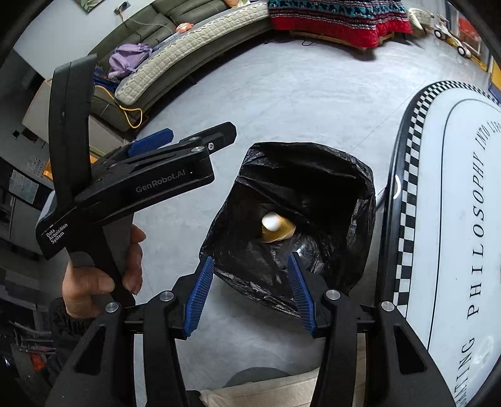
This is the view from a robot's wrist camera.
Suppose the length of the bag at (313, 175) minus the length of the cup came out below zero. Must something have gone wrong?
yes
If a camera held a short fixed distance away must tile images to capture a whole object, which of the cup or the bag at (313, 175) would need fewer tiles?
the cup
